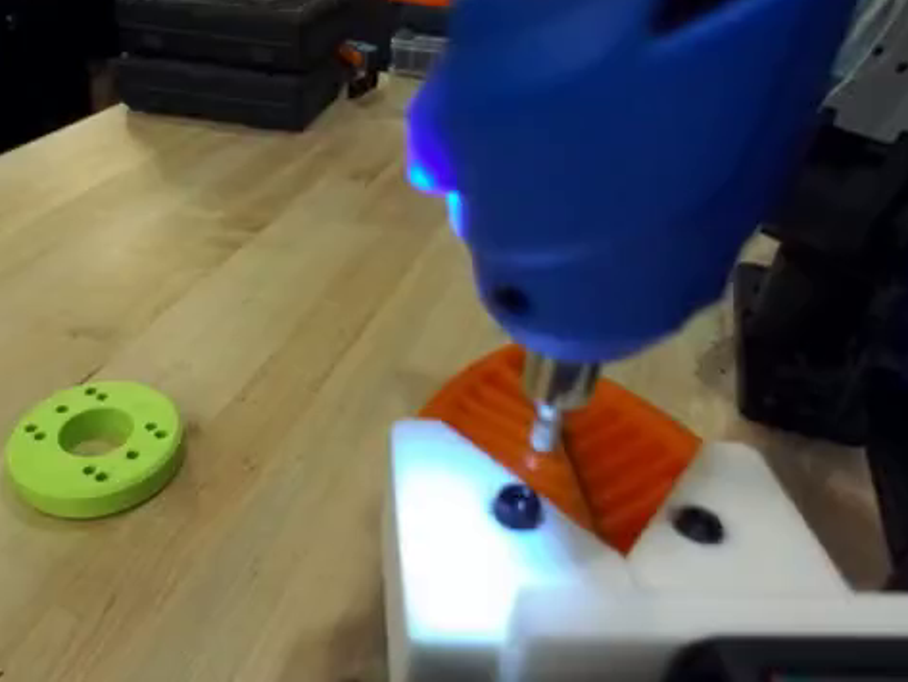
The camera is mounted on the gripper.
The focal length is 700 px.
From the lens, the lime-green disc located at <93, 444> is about 38.5 cm away.
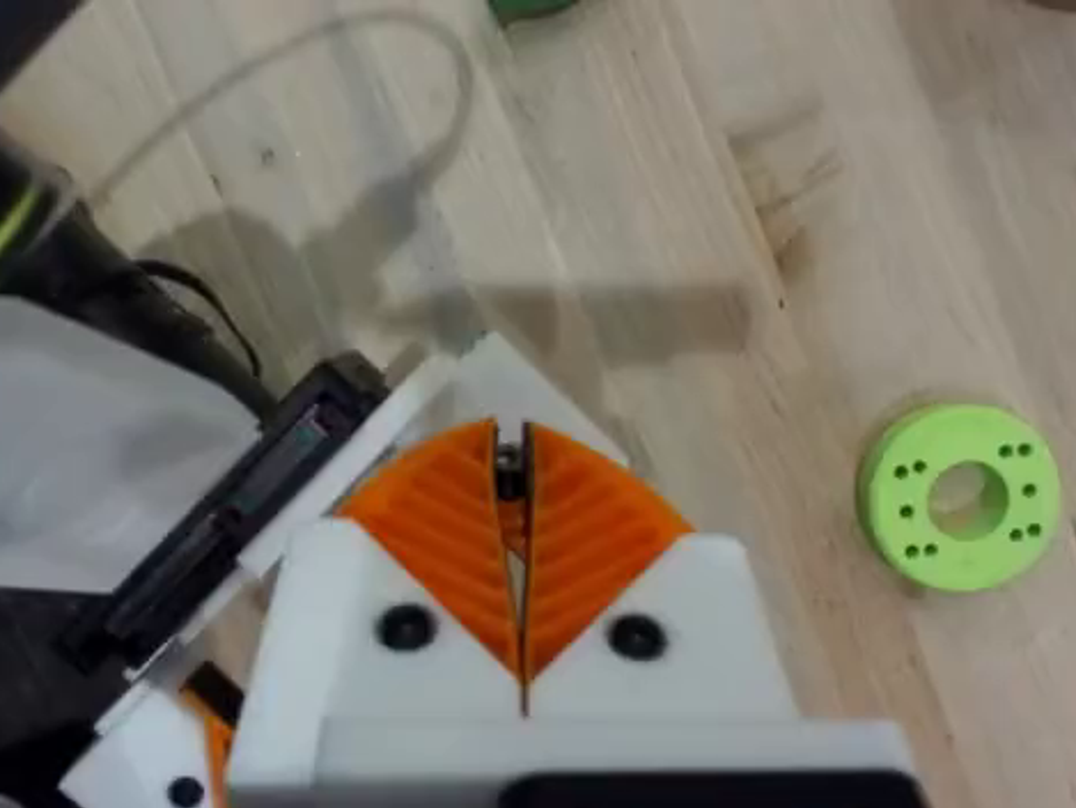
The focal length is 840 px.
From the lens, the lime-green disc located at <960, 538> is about 39.1 cm away.
